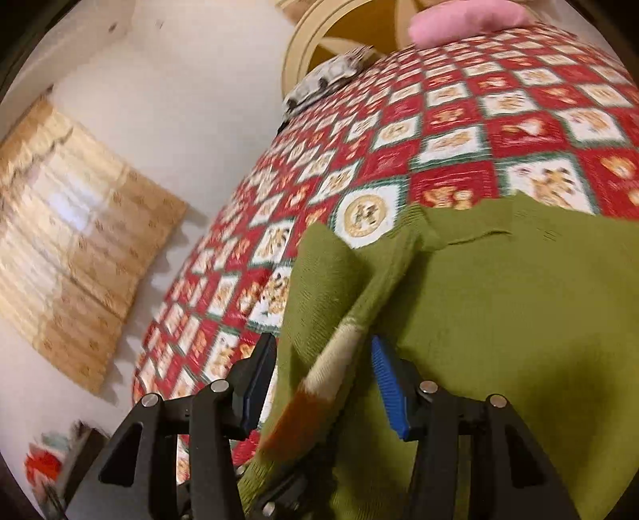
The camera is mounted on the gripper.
How far does pixel x=174, y=203 lie from the point of view of this shot? (Unit: cm)
Answer:
151.2
Report the depth difference of pixel x=160, y=327 with respect to pixel x=437, y=374. (Unit: cm)
Answer:
43.8
From this vantage point, how far off is the sleeve at x=332, y=360? (Unit: cm)
Answer:
11.8
If I'm looking through this camera, how far away is pixel x=288, y=467? (Unit: cm)
Answer:
9.4
Pixel x=409, y=379 or pixel x=479, y=212, which one's closer?
Answer:
pixel x=409, y=379
How far off is pixel x=254, y=302 from whoever took this picture? (Unit: cm)
Answer:
27.8
What's the spatial distance between pixel x=479, y=212 and pixel x=160, y=327? (Unit: cm)
Answer:
70.0
